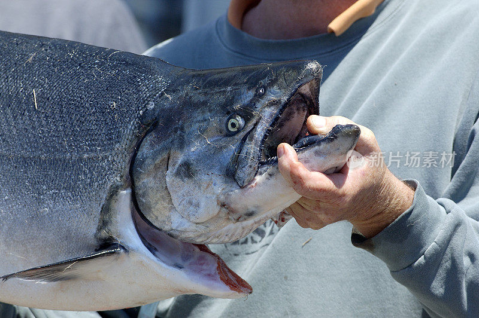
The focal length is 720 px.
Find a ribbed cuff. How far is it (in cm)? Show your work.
Location: (406, 232)
Endpoints: (377, 257), (438, 204)
Apparent span = √((438 - 377)² + (257 - 204)²) = 81 px
Real span ≈ 7.8 cm
Depth = focal length · real span / apparent span = 720 · 7.8 / 81 = 69.3 cm
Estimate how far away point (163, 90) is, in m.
0.647
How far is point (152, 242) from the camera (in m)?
0.637
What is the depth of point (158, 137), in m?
0.624
